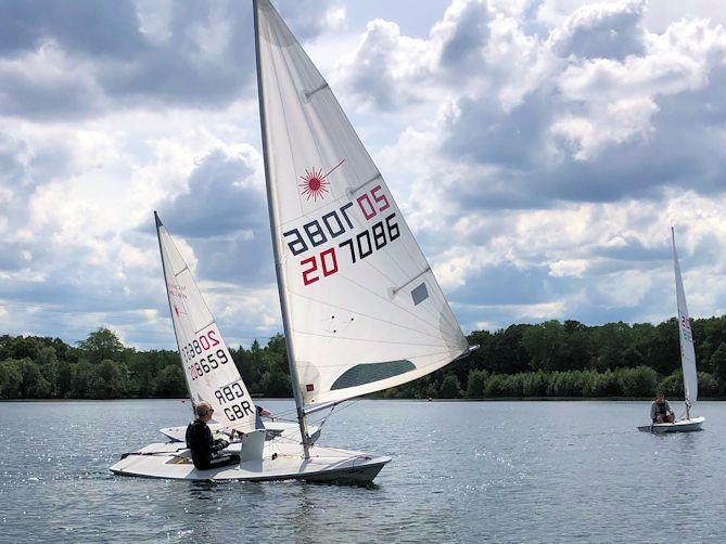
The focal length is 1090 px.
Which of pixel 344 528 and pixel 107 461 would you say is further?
pixel 107 461

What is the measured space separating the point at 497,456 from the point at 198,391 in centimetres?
1462

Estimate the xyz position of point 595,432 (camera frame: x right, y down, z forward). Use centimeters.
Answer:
(1389, 964, 6481)

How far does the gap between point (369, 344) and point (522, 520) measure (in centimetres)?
581

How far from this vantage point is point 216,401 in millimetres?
39959

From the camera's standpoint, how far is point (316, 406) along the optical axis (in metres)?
26.8

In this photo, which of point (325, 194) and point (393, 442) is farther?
point (393, 442)

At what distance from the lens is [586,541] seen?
23767 millimetres

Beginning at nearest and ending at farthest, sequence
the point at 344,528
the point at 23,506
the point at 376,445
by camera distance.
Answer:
the point at 344,528, the point at 23,506, the point at 376,445

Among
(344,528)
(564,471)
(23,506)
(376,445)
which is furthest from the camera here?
(376,445)

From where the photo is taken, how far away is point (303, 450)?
97.8 feet

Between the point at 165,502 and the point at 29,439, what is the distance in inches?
1471

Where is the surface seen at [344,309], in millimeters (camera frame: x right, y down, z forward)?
(-453, 920, 26693)

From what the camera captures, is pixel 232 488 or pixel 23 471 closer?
pixel 232 488

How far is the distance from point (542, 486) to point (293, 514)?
1112 centimetres

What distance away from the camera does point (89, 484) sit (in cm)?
3393

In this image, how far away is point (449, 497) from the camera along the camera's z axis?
31.1 metres

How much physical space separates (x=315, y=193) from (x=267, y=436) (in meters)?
12.8

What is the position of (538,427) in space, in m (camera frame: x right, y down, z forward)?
(12.22, 10.82, 75.32)

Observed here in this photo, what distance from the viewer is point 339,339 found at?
2680 centimetres

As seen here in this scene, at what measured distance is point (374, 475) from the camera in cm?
2945

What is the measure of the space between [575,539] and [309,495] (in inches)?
316

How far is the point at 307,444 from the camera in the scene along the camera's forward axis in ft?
94.1
